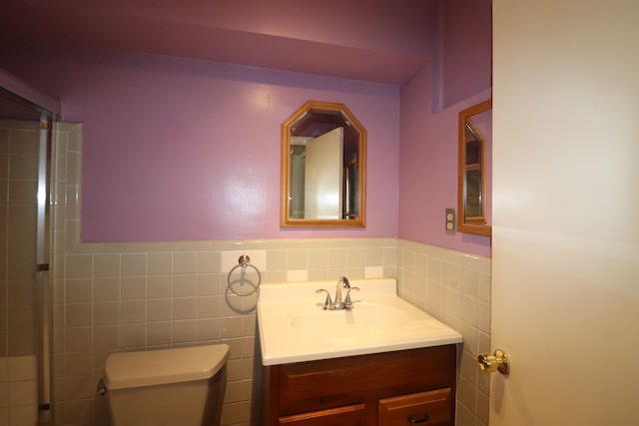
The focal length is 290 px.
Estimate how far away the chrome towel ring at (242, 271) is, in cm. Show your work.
Opposite edges: (244, 254), (244, 297)
Real size ~ 22.4 cm
Apparent size = 297 - 254 = 43 px
Distance from the camera = focal length * real size / apparent size = 290 * 22.4 / 43 = 151.1 cm
